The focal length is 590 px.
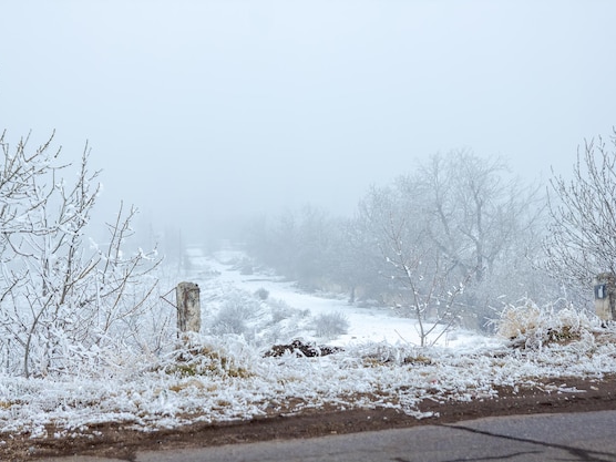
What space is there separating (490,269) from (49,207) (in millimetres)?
40198

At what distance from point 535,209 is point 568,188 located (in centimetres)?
4308

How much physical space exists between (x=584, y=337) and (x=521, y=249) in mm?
39981

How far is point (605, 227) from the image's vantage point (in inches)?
509

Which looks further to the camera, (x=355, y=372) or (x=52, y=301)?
(x=52, y=301)

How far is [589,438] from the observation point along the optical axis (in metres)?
4.17

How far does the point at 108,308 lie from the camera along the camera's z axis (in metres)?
9.79

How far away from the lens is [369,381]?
5955 millimetres

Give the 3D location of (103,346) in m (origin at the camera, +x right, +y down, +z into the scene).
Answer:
(-3.16, 1.78, 9.23)

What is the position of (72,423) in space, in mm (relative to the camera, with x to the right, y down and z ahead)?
(-1815, 1487, 4604)

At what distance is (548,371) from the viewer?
6375 millimetres

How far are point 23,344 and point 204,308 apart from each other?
43.2 metres

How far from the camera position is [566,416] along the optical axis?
477 cm

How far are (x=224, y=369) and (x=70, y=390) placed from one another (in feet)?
5.40

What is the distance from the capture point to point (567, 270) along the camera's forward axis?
1568 centimetres

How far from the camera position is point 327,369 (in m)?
6.60

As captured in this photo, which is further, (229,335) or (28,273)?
(28,273)

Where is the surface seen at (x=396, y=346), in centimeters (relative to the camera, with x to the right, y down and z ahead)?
(114, 149, 763)

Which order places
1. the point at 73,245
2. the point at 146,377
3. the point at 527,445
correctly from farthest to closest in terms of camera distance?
the point at 73,245
the point at 146,377
the point at 527,445

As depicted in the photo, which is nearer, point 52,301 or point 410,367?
point 410,367

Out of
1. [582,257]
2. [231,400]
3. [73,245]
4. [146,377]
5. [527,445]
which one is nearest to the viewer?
[527,445]

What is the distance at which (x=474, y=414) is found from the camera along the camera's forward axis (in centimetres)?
483

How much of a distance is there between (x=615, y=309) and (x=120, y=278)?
8177 mm
